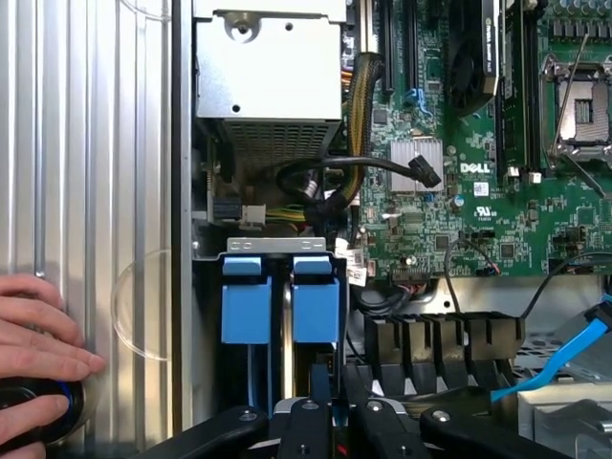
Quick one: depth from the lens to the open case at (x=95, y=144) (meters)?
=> 0.326
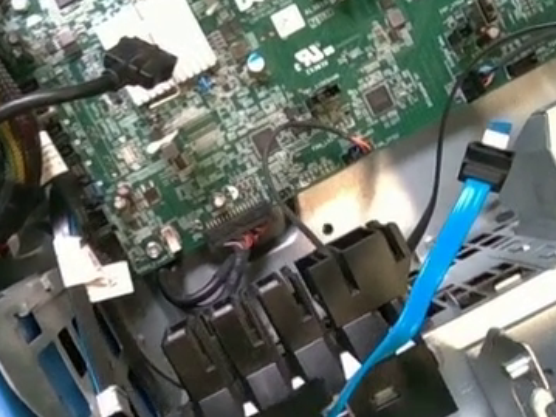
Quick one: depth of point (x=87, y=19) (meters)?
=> 0.289
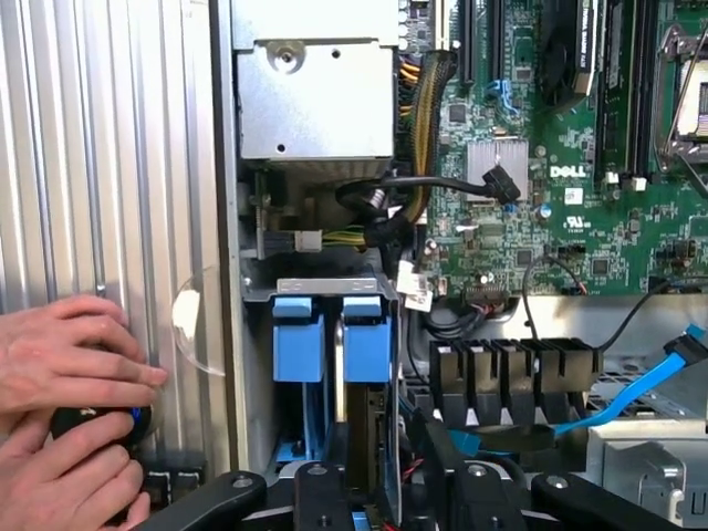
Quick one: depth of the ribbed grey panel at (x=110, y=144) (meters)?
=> 0.351
